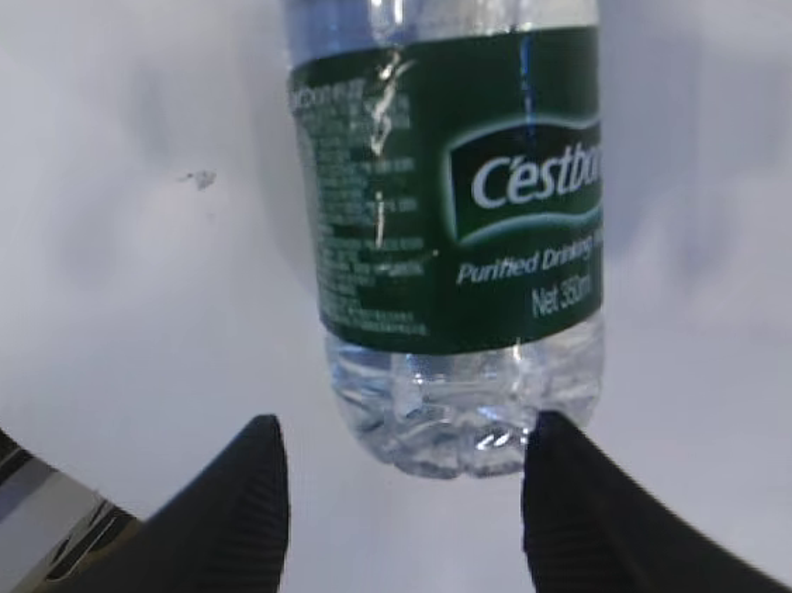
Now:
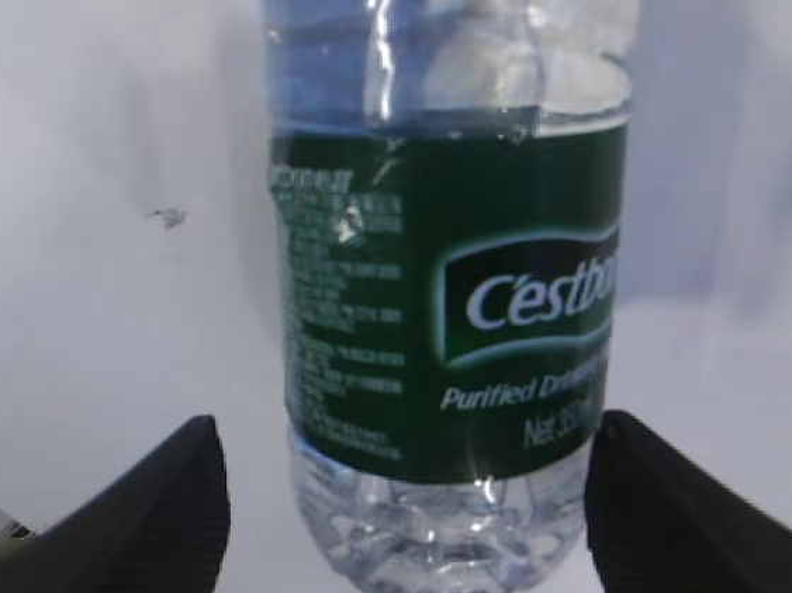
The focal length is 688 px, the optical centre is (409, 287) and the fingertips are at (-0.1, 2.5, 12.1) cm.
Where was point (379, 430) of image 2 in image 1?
[406, 310]
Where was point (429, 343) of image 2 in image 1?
[443, 225]
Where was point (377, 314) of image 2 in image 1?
[396, 205]
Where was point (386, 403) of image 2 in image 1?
[410, 284]
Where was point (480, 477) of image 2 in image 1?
[497, 345]
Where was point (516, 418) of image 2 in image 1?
[524, 288]
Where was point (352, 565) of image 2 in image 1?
[397, 454]
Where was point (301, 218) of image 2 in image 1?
[324, 130]
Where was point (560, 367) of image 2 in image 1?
[558, 242]
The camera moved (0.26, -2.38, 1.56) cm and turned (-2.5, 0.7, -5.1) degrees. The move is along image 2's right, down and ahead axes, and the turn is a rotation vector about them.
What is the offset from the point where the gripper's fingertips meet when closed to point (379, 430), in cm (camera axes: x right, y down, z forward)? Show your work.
Match in image 1: (406, 310)
Lens distortion: small
With the camera's turn undone = (406, 310) rotated by (2.5, -0.7, 5.1) degrees = (397, 279)
Parallax in y = 279 - 430 = -151 px
Pixels from centre = 279 - 287 = -8 px
Depth = (focal length * move down - pixels from centre * move ahead) / parallax = (688 * (-2.38) - (-8) * 1.56) / (-151) = (-1637.44 - (-12.48)) / (-151) = -1624.96 / (-151) = 10.8 cm
Right of the camera = (x - centre x) * depth / focal length = (379 - 409) * 10.8 / 688 = -0.5 cm
Down from the camera = (y - centre y) * depth / focal length = (430 - 287) * 10.8 / 688 = 2.2 cm
From the fingertips = (right, down, depth) - fingertips = (-0.5, 2.2, 10.8) - (-0.1, 2.5, 12.1) = (-0.4, -0.3, -1.3) cm
Would closing now pinch that exact spot? yes
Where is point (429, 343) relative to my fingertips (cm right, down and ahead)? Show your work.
Match in image 1: (443, 225)
Lens distortion: small
With the camera's turn undone = (443, 225) rotated by (2.5, -0.7, 5.1) degrees = (441, 198)
Parallax in y = 198 - 343 = -145 px
Pixels from centre = 198 - 287 = -89 px
Depth = (focal length * move down - pixels from centre * move ahead) / parallax = (688 * (-2.38) - (-89) * 1.56) / (-145) = (-1637.44 - (-138.84)) / (-145) = -1498.6 / (-145) = 10.3 cm
Right of the camera = (x - centre x) * depth / focal length = (429 - 409) * 10.3 / 688 = 0.3 cm
Down from the camera = (y - centre y) * depth / focal length = (343 - 287) * 10.3 / 688 = 0.8 cm
From the fingertips = (right, down, depth) - fingertips = (0.3, 0.8, 10.3) - (-0.1, 2.5, 12.1) = (0.4, -1.7, -1.8) cm
Would closing now pinch that exact spot? no
